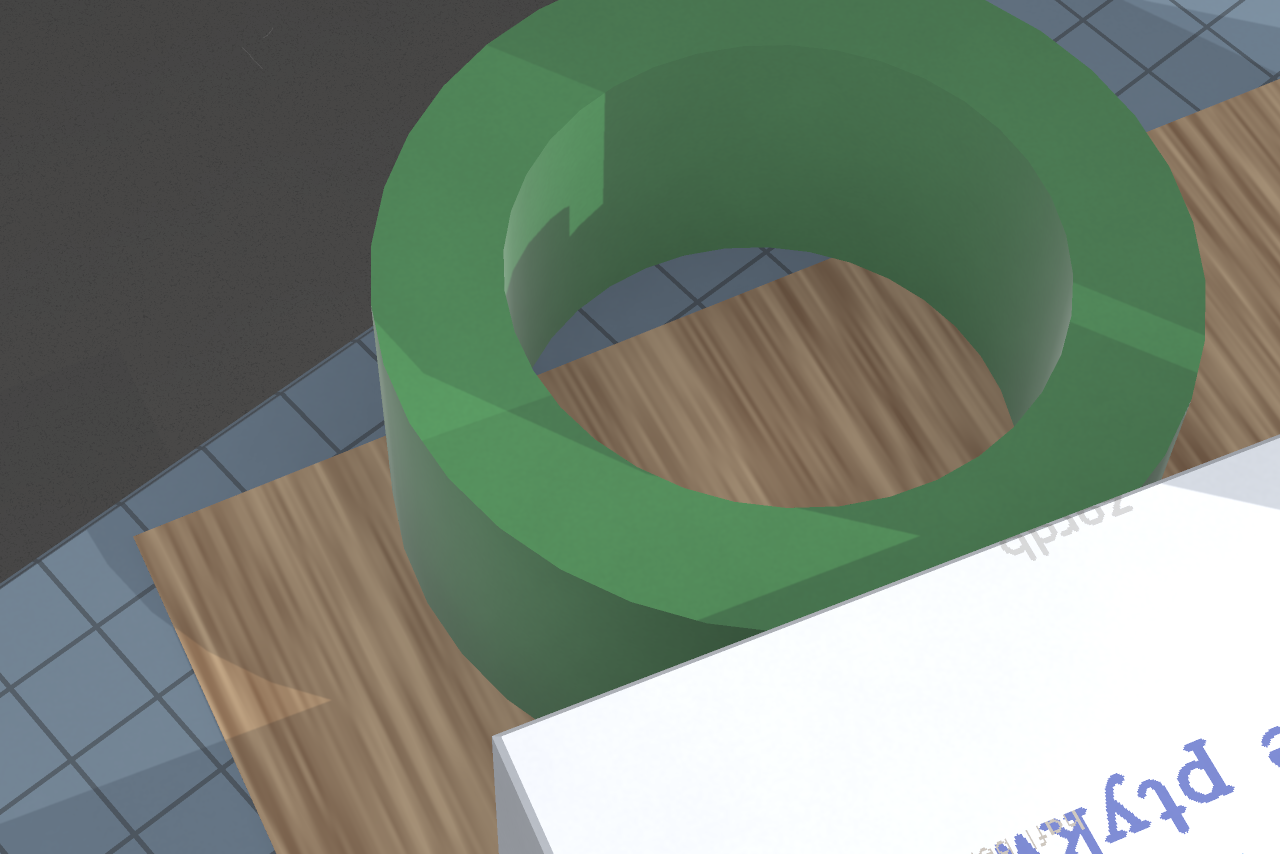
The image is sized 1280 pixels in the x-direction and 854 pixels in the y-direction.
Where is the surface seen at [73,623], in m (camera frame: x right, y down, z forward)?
(-0.081, 0.028, 0.362)

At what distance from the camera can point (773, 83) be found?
1.203 ft

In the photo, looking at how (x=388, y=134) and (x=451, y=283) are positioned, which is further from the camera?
(x=388, y=134)

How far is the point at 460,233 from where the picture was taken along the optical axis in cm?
34.1

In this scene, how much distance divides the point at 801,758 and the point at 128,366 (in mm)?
1225

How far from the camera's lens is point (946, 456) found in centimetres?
38.0

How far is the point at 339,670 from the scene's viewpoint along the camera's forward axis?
1.178 feet

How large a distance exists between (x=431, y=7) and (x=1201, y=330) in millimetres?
1313

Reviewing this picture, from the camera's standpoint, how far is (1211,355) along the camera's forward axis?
1.284 feet

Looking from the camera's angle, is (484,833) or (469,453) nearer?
(469,453)

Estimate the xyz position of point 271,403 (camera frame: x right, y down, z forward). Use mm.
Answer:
(-55, -4, 383)

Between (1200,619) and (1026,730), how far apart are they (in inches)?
0.98

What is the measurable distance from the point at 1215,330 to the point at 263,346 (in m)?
1.116

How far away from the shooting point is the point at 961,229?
0.375 metres

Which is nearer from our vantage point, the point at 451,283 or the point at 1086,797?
the point at 1086,797

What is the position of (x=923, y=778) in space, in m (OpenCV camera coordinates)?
(0.030, 0.038, 0.273)

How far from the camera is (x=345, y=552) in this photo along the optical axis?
0.369m

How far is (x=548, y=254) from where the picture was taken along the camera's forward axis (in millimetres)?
371

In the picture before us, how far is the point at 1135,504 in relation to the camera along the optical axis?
0.957ft

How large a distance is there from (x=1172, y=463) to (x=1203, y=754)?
11.1 cm

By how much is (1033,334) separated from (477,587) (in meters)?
0.090

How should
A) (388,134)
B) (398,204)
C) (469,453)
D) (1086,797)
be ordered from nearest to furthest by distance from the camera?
(1086,797) < (469,453) < (398,204) < (388,134)

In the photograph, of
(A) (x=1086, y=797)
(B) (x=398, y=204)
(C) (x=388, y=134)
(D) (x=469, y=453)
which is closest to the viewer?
(A) (x=1086, y=797)
